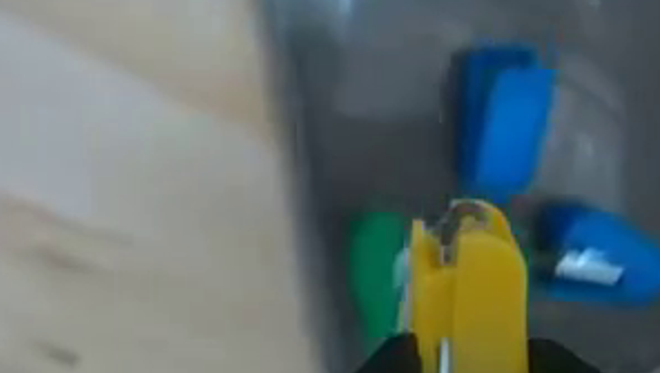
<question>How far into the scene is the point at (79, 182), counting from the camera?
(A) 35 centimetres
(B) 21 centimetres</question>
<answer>(B)</answer>
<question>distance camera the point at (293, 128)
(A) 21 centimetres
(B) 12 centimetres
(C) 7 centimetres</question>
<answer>(A)</answer>
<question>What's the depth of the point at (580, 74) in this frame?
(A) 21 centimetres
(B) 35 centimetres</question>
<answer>(A)</answer>
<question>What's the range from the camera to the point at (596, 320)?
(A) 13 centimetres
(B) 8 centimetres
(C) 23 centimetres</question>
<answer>(C)</answer>
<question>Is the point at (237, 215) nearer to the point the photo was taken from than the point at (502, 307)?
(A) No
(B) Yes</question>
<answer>(A)</answer>
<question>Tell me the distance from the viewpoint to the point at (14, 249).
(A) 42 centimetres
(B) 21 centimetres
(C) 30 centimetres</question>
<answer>(B)</answer>
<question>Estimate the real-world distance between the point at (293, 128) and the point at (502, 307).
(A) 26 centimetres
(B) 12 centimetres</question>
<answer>(B)</answer>
